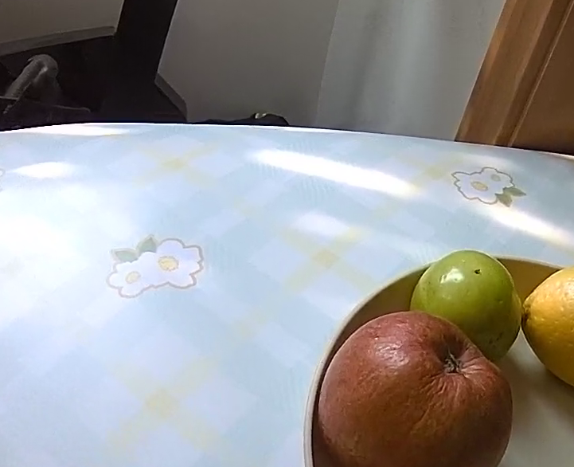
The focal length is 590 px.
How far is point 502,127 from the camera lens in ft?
1.38

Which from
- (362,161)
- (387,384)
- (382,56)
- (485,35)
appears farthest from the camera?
(382,56)

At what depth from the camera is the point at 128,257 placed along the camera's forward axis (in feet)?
0.90

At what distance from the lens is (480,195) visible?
1.107 feet

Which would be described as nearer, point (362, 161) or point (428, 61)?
point (362, 161)

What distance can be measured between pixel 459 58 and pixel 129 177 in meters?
0.33

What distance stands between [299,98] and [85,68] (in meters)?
0.47

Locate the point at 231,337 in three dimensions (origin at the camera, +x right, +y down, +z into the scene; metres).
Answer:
(-0.024, 0.042, 0.245)

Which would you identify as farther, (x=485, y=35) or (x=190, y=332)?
(x=485, y=35)

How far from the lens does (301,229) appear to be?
298 mm

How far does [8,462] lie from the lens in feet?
0.64

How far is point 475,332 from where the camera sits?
212 mm

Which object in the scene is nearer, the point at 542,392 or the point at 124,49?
the point at 542,392

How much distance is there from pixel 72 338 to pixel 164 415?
5.6 cm

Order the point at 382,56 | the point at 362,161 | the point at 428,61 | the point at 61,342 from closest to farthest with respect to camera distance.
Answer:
the point at 61,342 → the point at 362,161 → the point at 428,61 → the point at 382,56

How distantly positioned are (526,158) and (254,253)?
0.21 m

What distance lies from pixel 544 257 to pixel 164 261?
0.654 feet

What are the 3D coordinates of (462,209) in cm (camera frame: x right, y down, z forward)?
(9.7, -1.5, 32.5)

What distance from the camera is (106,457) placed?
0.20 metres

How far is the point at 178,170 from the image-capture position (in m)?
0.33

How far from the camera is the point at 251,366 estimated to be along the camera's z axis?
23.6 centimetres

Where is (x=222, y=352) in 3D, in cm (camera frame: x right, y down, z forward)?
(-2.7, 4.8, 24.0)
